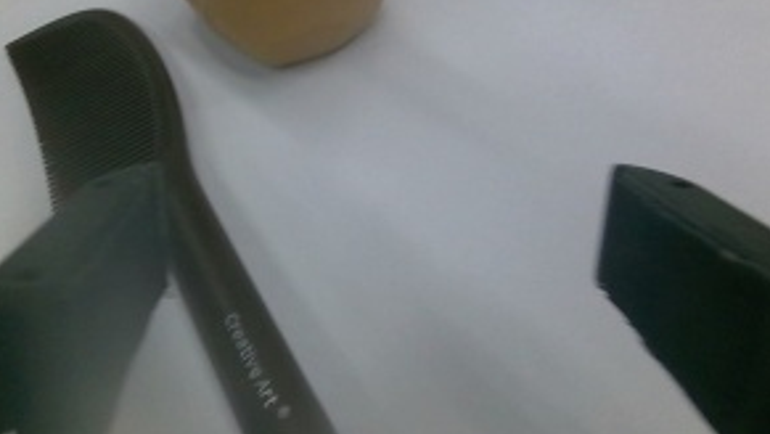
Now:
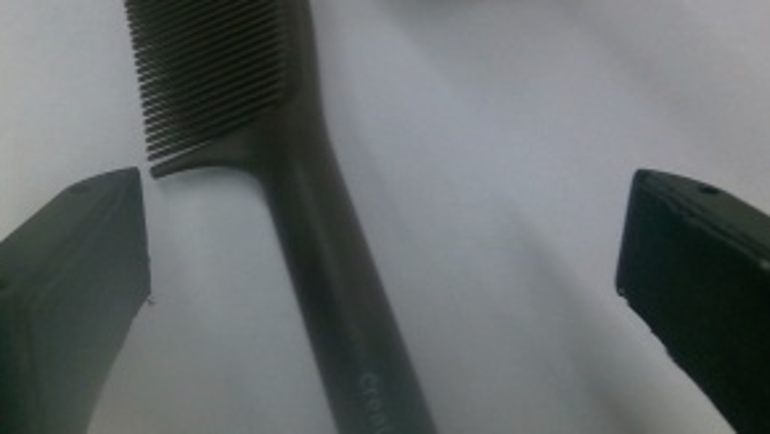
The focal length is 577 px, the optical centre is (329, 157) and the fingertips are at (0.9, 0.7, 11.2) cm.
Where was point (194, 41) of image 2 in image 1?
[88, 129]
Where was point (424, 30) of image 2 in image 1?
[267, 103]
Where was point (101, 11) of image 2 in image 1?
[11, 124]
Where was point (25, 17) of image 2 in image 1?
out of view
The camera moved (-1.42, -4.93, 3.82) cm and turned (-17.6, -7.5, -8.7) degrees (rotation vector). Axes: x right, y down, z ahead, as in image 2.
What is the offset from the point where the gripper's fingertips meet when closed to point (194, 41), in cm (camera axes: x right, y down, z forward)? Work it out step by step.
In image 1: (88, 129)
Lens distortion: small
With the camera's turn undone = (88, 129) rotated by (17.6, 7.5, 8.7) degrees = (180, -84)
Disparity in y = -84 - 41 = -125 px
Pixels from centre = -84 - 157 = -241 px
Depth = (focal length * move down - pixels from centre * move ahead) / disparity = (577 * (-4.93) - (-241) * 3.82) / (-125) = (-2844.61 - (-920.62)) / (-125) = -1923.99 / (-125) = 15.4 cm
Right of the camera = (x - centre x) * depth / focal length = (194 - 329) * 15.4 / 577 = -3.6 cm
Down from the camera = (y - centre y) * depth / focal length = (41 - 157) * 15.4 / 577 = -3.1 cm
Offset = (right, down, depth) - fingertips = (-3.6, -3.1, 15.4) - (0.9, 0.7, 11.2) = (-4.5, -3.8, 4.2) cm
Would closing now pinch that exact spot? no
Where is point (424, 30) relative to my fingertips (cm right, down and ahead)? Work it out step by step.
In image 1: (267, 103)
Lens distortion: small
With the camera's turn undone = (267, 103) rotated by (17.6, 7.5, 8.7) degrees = (365, -90)
Disparity in y = -90 - 30 = -120 px
Pixels from centre = -90 - 157 = -247 px
Depth = (focal length * move down - pixels from centre * move ahead) / disparity = (577 * (-4.93) - (-247) * 3.82) / (-120) = (-2844.61 - (-943.54)) / (-120) = -1901.07 / (-120) = 15.8 cm
Right of the camera = (x - centre x) * depth / focal length = (424 - 329) * 15.8 / 577 = 2.6 cm
Down from the camera = (y - centre y) * depth / focal length = (30 - 157) * 15.8 / 577 = -3.5 cm
Offset = (right, down, depth) - fingertips = (2.6, -3.5, 15.8) - (0.9, 0.7, 11.2) = (1.7, -4.2, 4.6) cm
Would closing now pinch that exact spot? no
